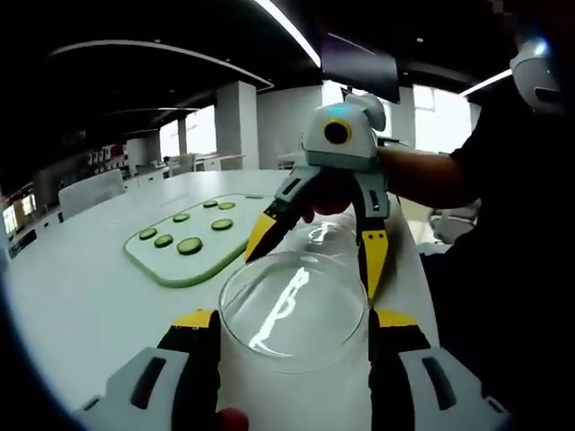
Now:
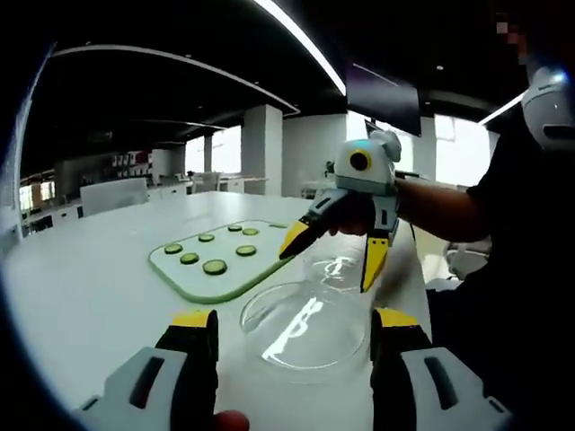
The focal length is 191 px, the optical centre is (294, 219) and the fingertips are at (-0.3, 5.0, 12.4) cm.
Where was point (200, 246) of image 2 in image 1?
[175, 227]
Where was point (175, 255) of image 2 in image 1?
[150, 240]
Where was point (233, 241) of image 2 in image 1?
[208, 217]
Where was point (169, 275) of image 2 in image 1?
[143, 261]
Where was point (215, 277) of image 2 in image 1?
[190, 257]
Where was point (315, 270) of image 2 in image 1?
[298, 238]
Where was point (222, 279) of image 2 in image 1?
[197, 258]
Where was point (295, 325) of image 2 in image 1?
[283, 302]
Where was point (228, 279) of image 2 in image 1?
[204, 257]
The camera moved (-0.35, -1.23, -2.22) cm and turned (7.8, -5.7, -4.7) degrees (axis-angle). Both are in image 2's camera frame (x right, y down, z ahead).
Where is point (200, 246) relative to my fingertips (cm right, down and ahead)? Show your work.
In image 1: (175, 227)
Lens distortion: too large to triangulate
Depth ~ 29.8 cm
Right of the camera ~ -16.0 cm
Down from the camera ~ 4.7 cm
From the fingertips = (right, down, depth) - fingertips = (-16.0, 4.7, 29.8) - (-0.3, 5.0, 12.4) = (-15.7, -0.3, 17.4) cm
Is that point where the fingertips would close? no
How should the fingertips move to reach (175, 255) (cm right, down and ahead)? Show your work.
In image 1: (150, 240)
Lens distortion: too large to triangulate
Depth ~ 25.7 cm
Right of the camera ~ -18.8 cm
Down from the camera ~ 5.8 cm
From the fingertips = (right, down, depth) - fingertips = (-18.8, 5.8, 25.7) - (-0.3, 5.0, 12.4) = (-18.5, 0.8, 13.3) cm
Is that point where the fingertips would close? no
